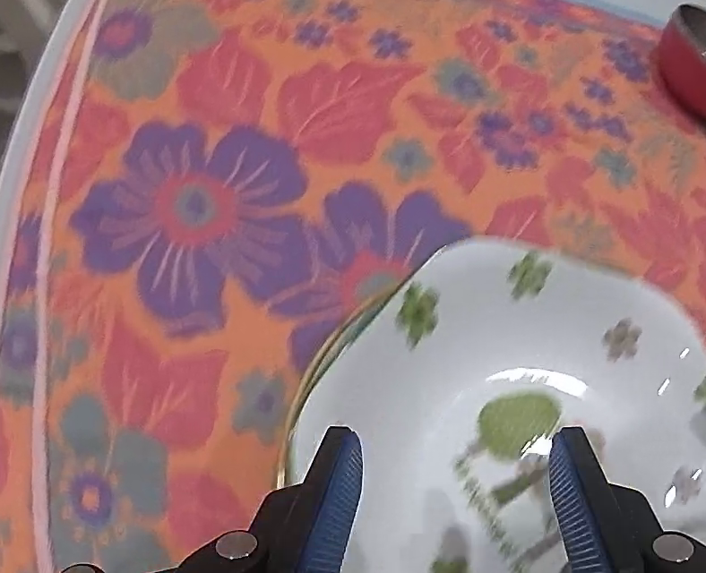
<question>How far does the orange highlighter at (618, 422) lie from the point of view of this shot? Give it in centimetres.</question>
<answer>I can't find the orange highlighter in this picture.</answer>
<question>Would the floral cloth at (242, 133) be more than 14cm from the camera in this shot?</question>
<answer>yep</answer>
